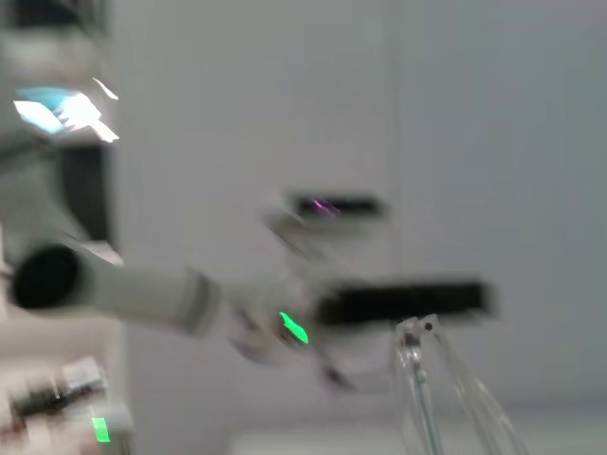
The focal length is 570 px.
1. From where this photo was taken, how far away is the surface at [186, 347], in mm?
848 mm
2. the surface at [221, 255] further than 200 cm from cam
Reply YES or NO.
NO
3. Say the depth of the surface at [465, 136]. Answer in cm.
78.3 cm
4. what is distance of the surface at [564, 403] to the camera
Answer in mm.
808 mm
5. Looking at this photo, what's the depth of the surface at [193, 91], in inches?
32.0 in
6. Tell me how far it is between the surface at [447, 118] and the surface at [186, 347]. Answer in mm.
495 mm
